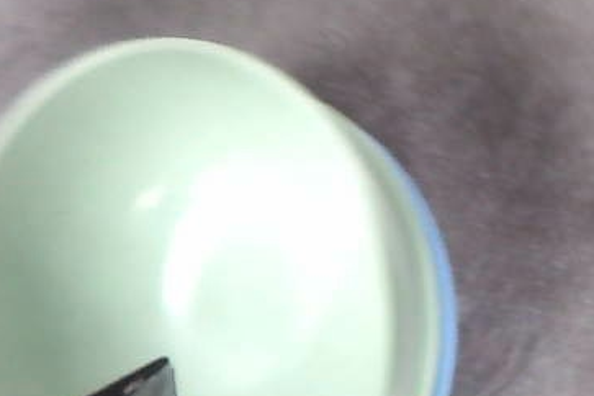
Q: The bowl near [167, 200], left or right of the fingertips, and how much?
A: Left: 2.9 inches
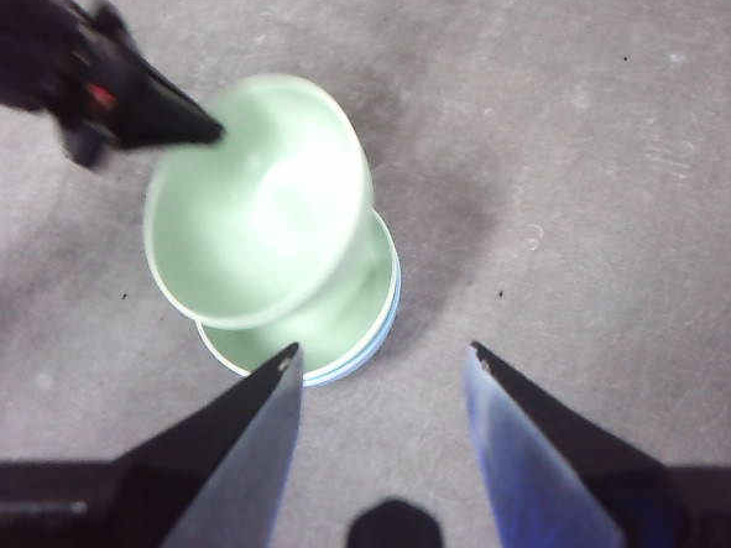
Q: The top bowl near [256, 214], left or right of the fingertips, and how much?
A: Left: 3.2 inches
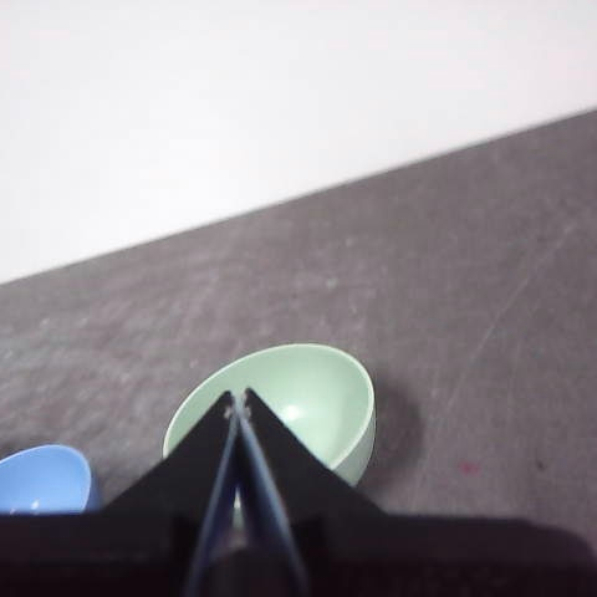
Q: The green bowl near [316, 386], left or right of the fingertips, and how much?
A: Right: 2.2 inches
